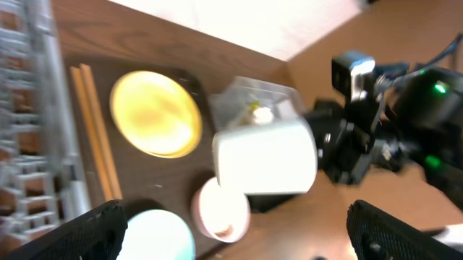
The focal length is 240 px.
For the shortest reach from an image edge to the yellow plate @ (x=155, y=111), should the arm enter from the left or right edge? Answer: left
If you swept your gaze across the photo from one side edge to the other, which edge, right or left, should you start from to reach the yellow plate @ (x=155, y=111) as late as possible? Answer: right
